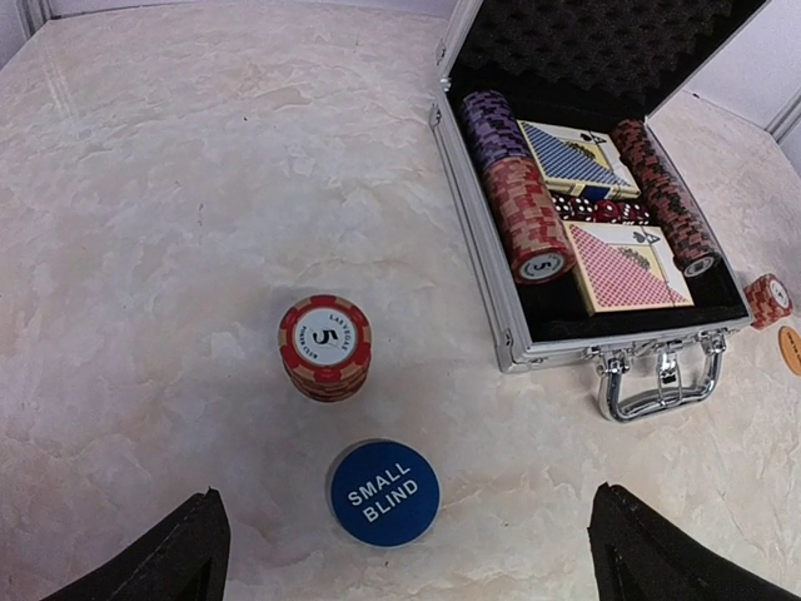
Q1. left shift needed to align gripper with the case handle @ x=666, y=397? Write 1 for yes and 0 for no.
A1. 0

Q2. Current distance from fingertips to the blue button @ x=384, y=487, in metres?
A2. Around 0.098 metres to the blue button @ x=384, y=487.

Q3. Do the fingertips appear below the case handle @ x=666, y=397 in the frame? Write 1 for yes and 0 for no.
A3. 1.

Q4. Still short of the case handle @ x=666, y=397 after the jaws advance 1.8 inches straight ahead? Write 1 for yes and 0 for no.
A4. 1

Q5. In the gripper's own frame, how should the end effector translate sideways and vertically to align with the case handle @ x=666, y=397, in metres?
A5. To line the gripper up with the case handle @ x=666, y=397 in its own frame, it should move 0.156 metres to the right and 0.064 metres down.

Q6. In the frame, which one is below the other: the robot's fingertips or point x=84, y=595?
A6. Point x=84, y=595 appears below the robot's fingertips in the frame.

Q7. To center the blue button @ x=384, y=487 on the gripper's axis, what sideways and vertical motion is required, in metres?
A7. The gripper should go 0.008 metres to the left and 0.069 metres down.

